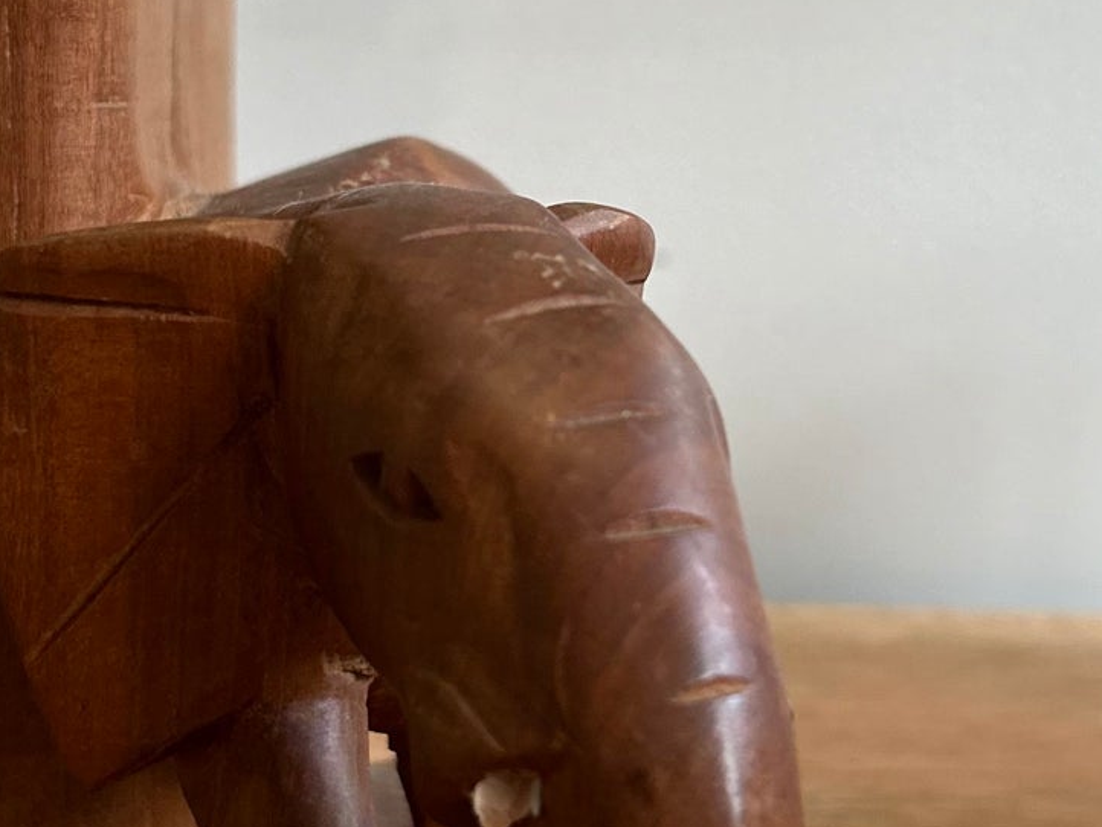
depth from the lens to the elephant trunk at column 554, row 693 17.5 cm.
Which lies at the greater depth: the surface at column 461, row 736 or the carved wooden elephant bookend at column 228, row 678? The carved wooden elephant bookend at column 228, row 678.
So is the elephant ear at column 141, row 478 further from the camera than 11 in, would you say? No.
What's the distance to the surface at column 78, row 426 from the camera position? 21.9 cm.
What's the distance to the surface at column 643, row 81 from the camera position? 42.3 cm.
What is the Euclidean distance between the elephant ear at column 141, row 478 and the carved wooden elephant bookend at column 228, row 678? 2.3 cm.
